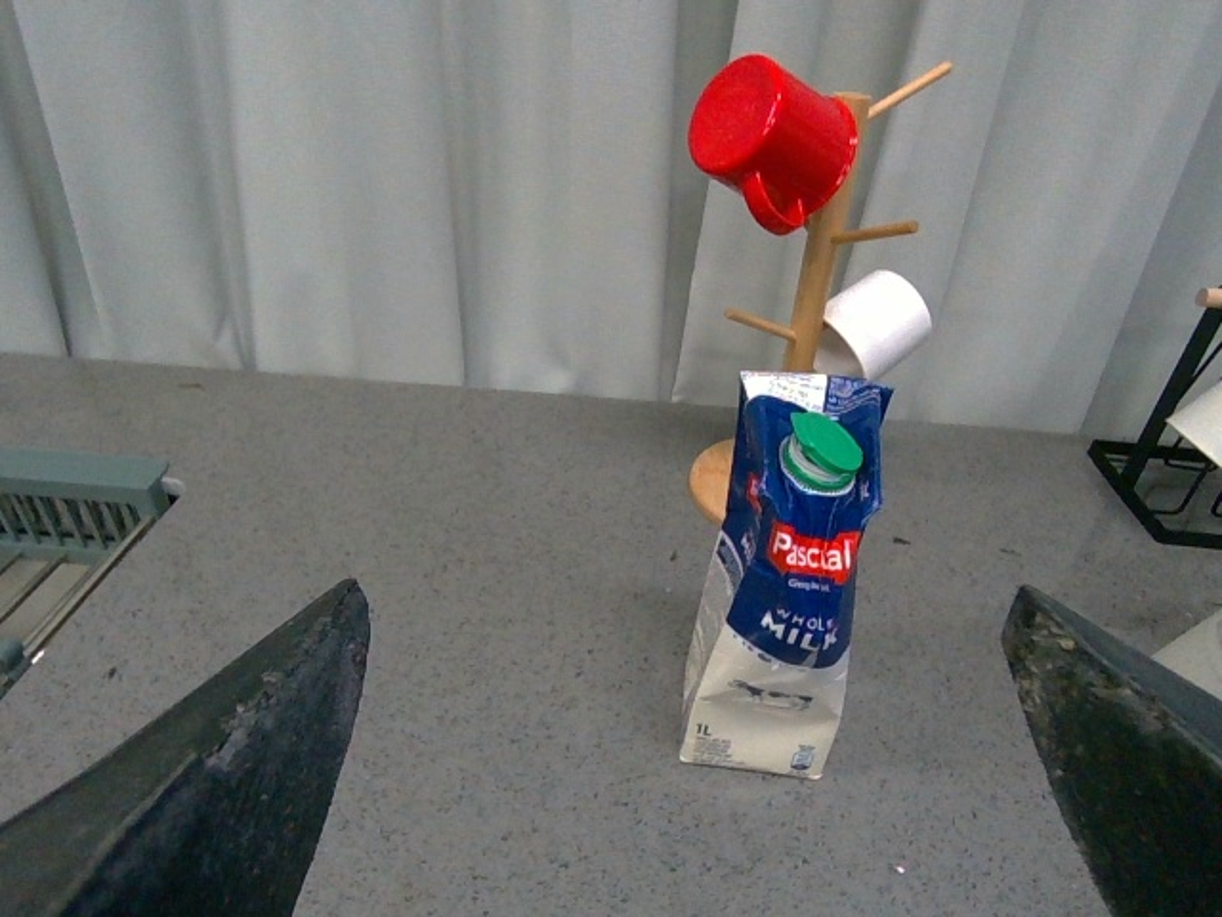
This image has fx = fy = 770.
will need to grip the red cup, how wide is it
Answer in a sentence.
A grasp on the red cup requires a jaw opening of about 9.1 centimeters.
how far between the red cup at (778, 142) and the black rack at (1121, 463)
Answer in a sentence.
As the crow flies, the red cup at (778, 142) to the black rack at (1121, 463) is 48.3 centimeters.
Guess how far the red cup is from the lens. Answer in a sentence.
Relative to the camera, the red cup sits at a depth of 40.0 centimeters.
